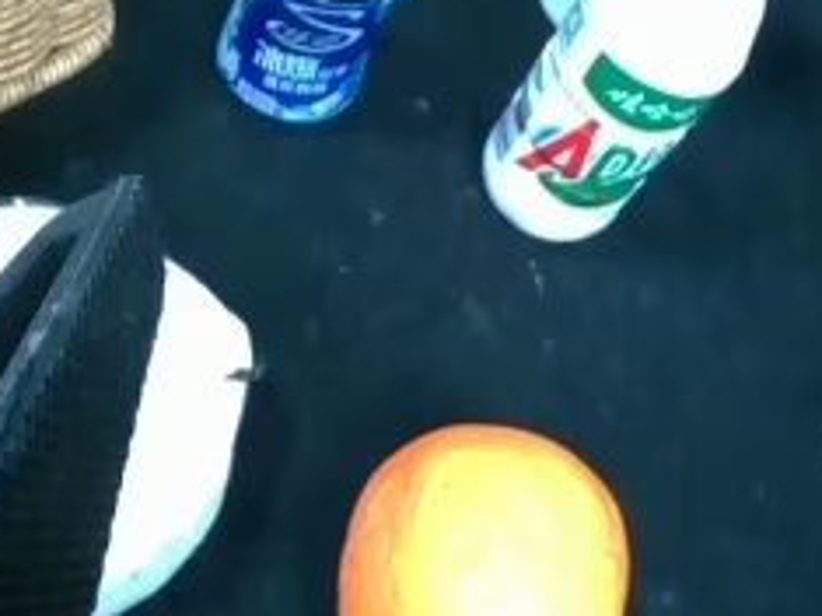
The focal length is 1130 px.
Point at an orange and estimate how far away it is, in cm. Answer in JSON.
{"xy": [487, 551], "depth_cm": 25.3}
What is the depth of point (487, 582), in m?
0.250
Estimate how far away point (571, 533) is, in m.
0.262
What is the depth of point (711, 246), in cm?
41.2
